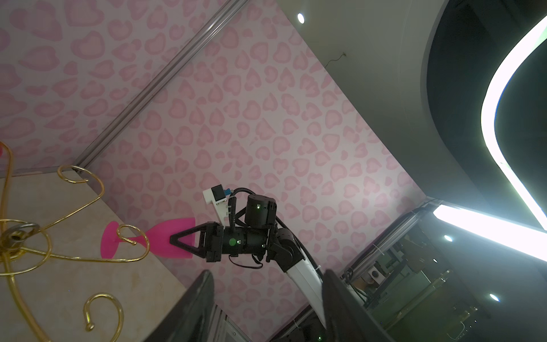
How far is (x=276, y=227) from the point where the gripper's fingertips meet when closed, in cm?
37.2

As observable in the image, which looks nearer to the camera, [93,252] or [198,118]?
[93,252]

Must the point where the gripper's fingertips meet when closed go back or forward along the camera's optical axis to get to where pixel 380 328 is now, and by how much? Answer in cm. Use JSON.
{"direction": "back", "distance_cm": 3.4}

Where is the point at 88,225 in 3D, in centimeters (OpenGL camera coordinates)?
(-55.0, -15.6, -59.1)

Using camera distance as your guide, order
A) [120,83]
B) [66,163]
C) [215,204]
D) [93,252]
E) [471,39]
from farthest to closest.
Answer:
[471,39]
[66,163]
[120,83]
[93,252]
[215,204]

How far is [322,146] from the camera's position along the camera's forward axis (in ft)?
2.540

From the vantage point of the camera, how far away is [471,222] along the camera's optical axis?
581 mm

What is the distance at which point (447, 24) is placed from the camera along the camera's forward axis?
5.261 feet

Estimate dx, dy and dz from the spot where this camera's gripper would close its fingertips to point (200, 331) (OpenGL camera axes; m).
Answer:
(-0.026, -0.010, 0.017)

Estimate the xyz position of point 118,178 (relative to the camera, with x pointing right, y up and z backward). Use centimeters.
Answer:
(-58.0, -2.8, -75.1)

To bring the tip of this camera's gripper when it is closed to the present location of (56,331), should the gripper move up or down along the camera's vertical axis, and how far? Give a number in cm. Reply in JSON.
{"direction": "down", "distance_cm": 25.7}

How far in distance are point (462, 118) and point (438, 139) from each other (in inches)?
10.36

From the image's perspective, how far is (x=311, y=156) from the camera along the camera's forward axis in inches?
30.53

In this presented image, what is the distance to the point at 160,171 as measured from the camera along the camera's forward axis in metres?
0.757

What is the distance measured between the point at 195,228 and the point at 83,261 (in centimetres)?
37.5

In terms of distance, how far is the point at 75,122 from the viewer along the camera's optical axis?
0.580 meters

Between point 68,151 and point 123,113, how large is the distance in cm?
20.6

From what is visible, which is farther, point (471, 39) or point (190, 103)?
point (471, 39)

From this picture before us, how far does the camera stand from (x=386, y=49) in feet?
5.856

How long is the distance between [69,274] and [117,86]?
503mm

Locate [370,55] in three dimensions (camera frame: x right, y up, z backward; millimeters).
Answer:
(1068, 1108, -1957)

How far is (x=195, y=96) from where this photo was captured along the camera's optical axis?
2.401 ft

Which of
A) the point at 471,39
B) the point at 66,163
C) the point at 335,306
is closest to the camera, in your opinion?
the point at 335,306

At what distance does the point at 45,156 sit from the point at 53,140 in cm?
6.3

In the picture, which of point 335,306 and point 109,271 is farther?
point 109,271

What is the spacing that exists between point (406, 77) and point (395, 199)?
1.633m

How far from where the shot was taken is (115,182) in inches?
29.60
